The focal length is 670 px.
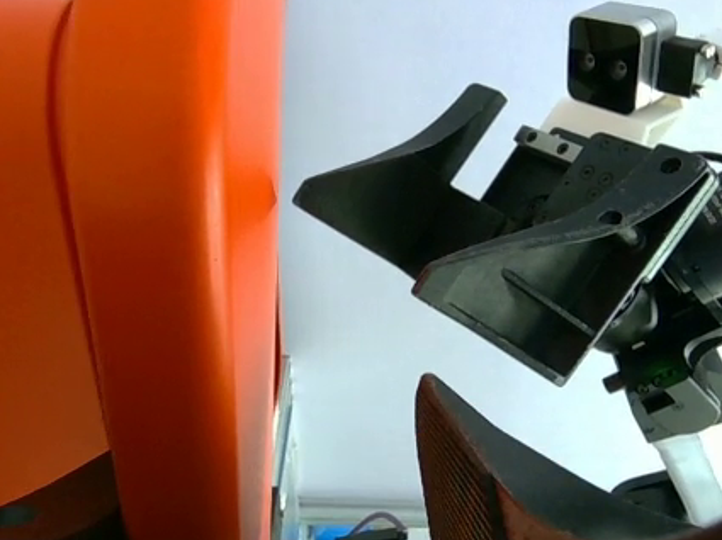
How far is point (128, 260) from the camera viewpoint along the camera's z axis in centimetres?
5.6

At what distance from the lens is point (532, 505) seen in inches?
2.90

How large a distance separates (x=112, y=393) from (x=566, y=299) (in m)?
0.229

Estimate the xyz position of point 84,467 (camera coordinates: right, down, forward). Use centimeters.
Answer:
(-3.7, 2.7, 8.6)

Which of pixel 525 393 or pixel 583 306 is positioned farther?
pixel 525 393

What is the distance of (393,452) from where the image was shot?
3.226ft

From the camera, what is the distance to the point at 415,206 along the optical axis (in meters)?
0.340

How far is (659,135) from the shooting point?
0.317 m

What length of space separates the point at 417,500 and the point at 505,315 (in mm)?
845

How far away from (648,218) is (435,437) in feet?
0.600

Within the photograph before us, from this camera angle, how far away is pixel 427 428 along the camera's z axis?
0.118 metres

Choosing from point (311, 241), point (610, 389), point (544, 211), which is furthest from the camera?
point (311, 241)

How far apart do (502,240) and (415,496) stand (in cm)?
86.2

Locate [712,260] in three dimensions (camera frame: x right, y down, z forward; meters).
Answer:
(0.173, -0.004, 0.333)

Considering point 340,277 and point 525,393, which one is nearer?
point 340,277

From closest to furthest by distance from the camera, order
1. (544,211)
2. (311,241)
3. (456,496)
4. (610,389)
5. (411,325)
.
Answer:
1. (456,496)
2. (544,211)
3. (610,389)
4. (311,241)
5. (411,325)

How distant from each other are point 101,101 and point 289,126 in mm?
697

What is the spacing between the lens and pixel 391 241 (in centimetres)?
34.1

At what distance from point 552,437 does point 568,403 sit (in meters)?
0.064

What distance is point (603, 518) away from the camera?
0.223 feet

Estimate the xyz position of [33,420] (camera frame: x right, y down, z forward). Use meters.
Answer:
(-0.054, 0.025, 0.106)

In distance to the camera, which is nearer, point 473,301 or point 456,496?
point 456,496

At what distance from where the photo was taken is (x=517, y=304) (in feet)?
0.827
